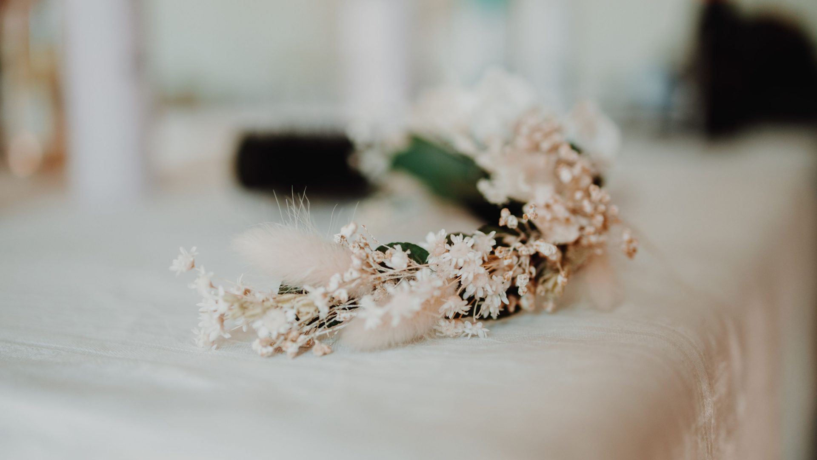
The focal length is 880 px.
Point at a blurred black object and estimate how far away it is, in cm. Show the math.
Location: (298, 165)
Endpoints: (236, 156), (362, 176)
Size in pixels = √((362 − 236)² + (176 − 156)²) = 128 px
Real size ≈ 7.7 cm
Depth = focal length × real size ÷ size in pixels = 880 × 7.7 ÷ 128 = 52.9 cm
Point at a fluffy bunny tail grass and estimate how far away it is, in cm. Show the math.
Location: (292, 254)
Endpoints: (234, 240), (348, 267)
Size in pixels = √((348 − 234)² + (267 − 240)²) = 117 px
Real size ≈ 3.6 cm
Depth = focal length × real size ÷ size in pixels = 880 × 3.6 ÷ 117 = 27.1 cm
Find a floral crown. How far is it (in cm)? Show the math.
Location: (441, 263)
Endpoints: (199, 342), (608, 156)
Size in pixels = √((608 − 199)² + (342 − 156)²) = 449 px
Real size ≈ 14.5 cm
Depth = focal length × real size ÷ size in pixels = 880 × 14.5 ÷ 449 = 28.4 cm
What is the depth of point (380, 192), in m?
0.56
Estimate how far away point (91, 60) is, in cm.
58.1
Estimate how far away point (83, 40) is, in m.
0.58
